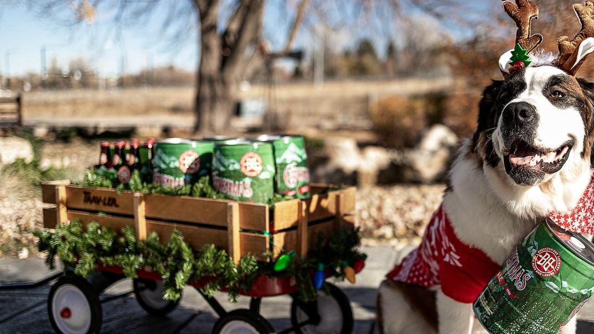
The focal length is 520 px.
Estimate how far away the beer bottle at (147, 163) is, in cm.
332.6
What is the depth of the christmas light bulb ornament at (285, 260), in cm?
274.8
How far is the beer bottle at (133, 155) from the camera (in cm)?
334.0
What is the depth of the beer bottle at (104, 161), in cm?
342.6
